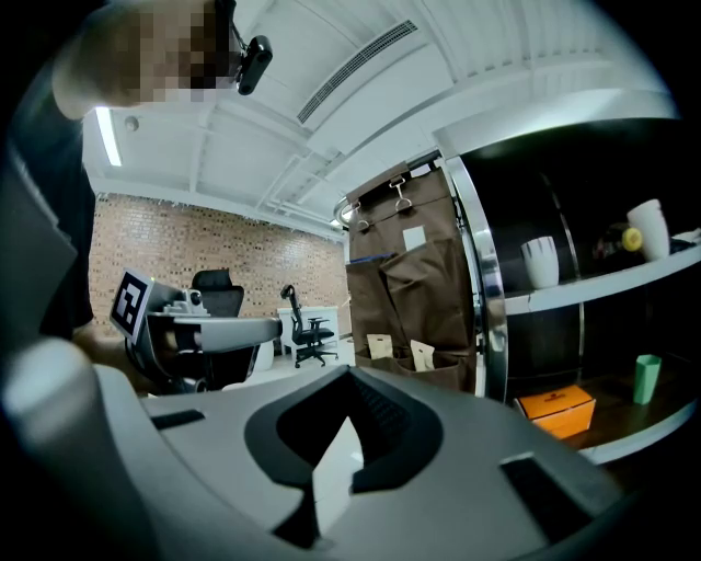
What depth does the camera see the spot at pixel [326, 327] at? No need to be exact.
269 centimetres or so.
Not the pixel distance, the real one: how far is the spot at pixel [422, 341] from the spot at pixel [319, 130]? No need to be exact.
Approximately 205 centimetres.
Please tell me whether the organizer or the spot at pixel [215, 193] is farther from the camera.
The spot at pixel [215, 193] sits farther back.
